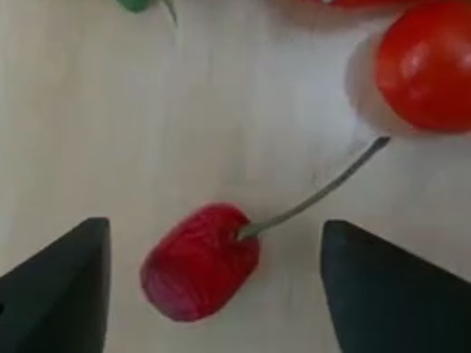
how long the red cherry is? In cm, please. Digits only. 2.5
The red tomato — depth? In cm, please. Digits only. 10.3
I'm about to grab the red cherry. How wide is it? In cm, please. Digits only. 1.7
